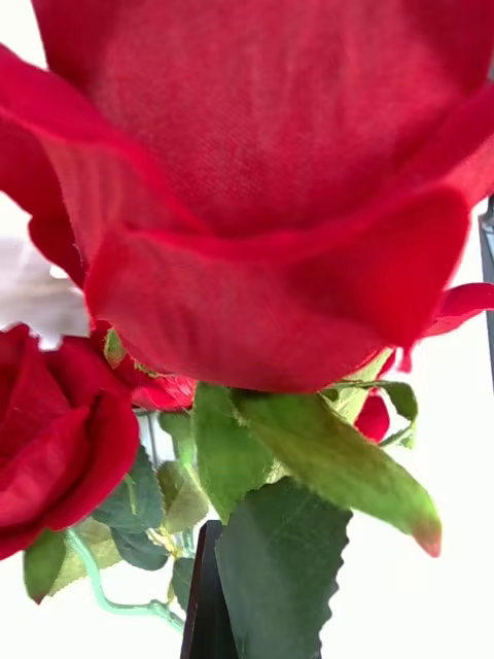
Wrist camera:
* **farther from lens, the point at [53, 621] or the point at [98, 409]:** The point at [53, 621]
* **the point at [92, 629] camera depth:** 20.9 centimetres
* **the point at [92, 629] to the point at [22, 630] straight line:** 3.4 centimetres
